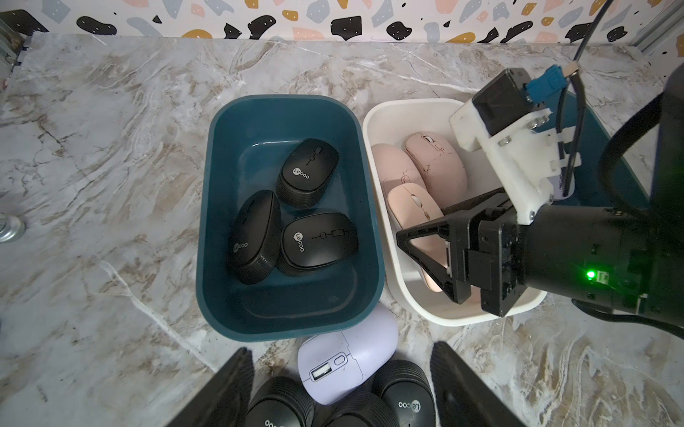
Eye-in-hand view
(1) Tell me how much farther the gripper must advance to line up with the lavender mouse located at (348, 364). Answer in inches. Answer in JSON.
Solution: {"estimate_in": 3.1}
